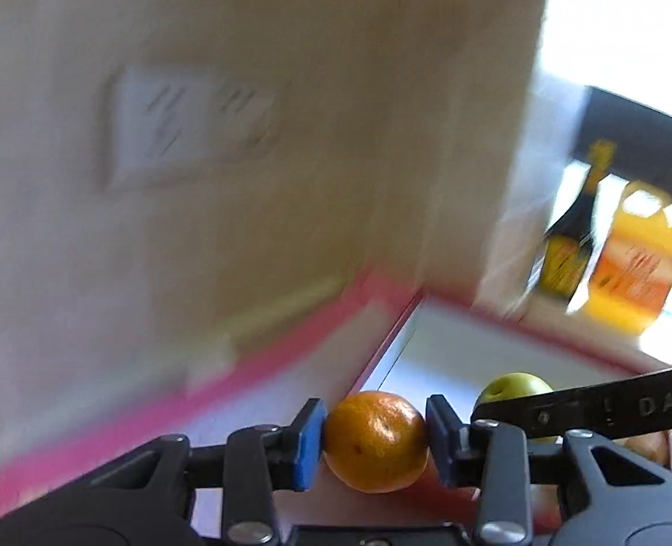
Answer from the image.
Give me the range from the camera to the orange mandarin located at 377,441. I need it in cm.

11.7 centimetres

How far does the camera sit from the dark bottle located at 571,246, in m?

0.613 metres

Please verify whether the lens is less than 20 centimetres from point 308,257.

no

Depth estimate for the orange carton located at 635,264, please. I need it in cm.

55.5 centimetres

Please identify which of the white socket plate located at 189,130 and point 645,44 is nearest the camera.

the white socket plate located at 189,130

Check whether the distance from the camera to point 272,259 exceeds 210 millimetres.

yes

